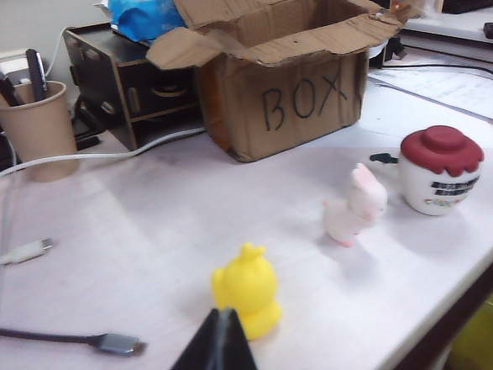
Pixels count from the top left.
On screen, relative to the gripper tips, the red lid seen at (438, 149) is higher.
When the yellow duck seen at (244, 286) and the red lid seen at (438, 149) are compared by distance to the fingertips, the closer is the yellow duck.
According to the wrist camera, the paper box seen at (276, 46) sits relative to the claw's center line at 0.7 centimetres up.
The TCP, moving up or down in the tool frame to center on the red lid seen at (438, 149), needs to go 5.6 centimetres down.
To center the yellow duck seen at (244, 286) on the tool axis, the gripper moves 0.2 centimetres to the left and 9.5 centimetres down.
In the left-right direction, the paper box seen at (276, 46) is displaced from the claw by 2.0 centimetres to the right.
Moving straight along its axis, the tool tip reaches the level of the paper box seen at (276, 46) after 30.0 centimetres.
